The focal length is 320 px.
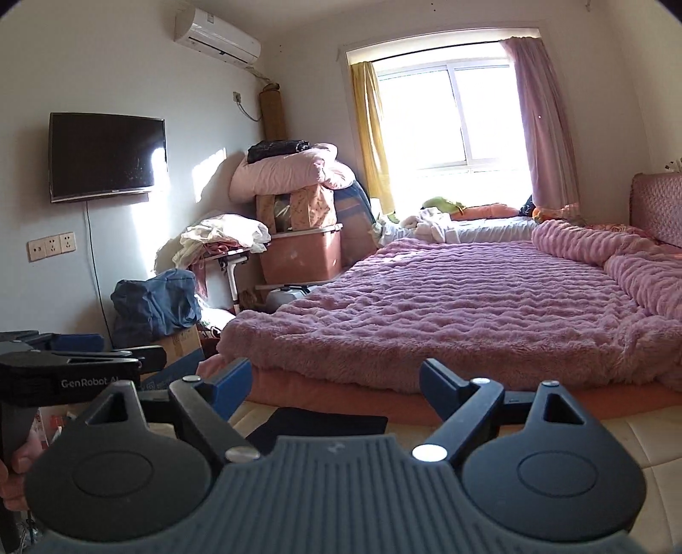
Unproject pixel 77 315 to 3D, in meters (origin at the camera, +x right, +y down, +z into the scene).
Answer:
(-1.191, 0.123, 1.094)

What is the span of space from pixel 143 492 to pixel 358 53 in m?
2.980

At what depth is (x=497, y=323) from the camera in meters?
0.705

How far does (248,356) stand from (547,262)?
149.0 cm

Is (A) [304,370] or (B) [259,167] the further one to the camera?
(B) [259,167]

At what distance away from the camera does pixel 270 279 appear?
2320mm

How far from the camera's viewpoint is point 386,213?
2.544 metres

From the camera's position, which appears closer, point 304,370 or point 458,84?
point 304,370

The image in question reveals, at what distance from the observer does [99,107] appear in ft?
3.513

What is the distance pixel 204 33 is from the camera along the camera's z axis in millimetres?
1520

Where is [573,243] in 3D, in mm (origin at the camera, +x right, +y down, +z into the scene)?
(1248, -237, 1336)

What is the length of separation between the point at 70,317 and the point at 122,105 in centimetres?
112.9

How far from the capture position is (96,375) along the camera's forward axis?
13.8 cm

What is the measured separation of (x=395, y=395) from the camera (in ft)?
2.037

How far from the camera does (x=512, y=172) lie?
2.264m

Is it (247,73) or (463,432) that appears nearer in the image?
(463,432)

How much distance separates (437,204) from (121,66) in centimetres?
251.8
